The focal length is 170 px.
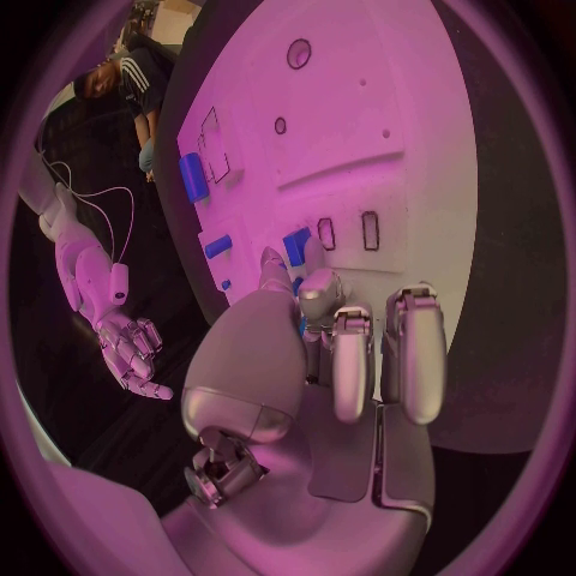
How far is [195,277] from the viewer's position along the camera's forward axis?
0.473m

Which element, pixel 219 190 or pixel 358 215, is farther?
pixel 219 190

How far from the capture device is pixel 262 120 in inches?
4.71

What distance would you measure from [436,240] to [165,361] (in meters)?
1.315

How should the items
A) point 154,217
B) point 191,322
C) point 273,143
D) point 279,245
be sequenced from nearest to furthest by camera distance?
point 273,143, point 279,245, point 154,217, point 191,322

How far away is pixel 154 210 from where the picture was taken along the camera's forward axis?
2.338 feet

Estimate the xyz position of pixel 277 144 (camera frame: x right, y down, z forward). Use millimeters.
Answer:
(-12, -101, 123)

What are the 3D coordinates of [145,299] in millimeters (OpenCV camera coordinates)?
(-897, 55, 770)

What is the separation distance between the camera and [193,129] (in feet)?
0.601

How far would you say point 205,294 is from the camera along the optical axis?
46.5cm

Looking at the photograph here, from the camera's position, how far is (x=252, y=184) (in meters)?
0.169

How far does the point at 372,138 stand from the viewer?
82 mm

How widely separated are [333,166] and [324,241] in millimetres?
52

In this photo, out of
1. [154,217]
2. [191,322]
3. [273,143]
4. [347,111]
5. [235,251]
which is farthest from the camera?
[191,322]

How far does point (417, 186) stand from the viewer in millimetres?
84

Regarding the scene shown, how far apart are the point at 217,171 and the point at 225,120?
0.049 metres

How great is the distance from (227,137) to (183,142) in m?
0.164

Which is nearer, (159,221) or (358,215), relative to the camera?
(358,215)

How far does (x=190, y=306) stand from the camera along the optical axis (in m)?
0.939

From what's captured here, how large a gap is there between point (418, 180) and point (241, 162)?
0.171m

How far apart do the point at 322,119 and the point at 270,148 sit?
54 mm

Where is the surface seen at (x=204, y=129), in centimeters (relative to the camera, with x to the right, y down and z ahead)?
(-10.7, -15.6, 14.7)

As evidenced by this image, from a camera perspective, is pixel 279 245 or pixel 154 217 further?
pixel 154 217
